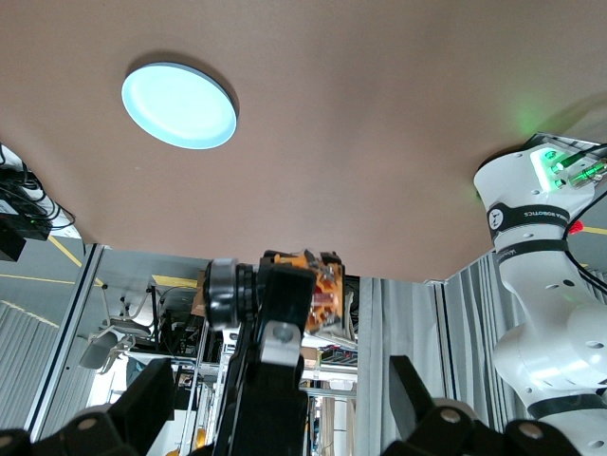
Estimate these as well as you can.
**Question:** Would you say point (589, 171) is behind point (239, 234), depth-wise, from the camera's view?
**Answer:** No

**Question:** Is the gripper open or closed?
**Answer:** The gripper looks open, with its two dark fingers wide apart.

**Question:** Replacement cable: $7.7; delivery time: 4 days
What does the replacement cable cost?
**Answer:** $7.7

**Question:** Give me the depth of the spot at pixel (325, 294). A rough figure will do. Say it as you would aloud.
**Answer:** Fourteen inches

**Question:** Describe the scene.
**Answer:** A wrist camera looks past dark gripper parts at a plain brownish tabletop with a round, pale blue disc on it. A white robot arm with a green glow stands on the right, and part of other equipment with black cables is on the left. Beyond the table are grey curtains, a grey floor with yellow lines, and a cluttered metal frame.

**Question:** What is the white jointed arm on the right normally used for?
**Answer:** Moving and handling objects automatically

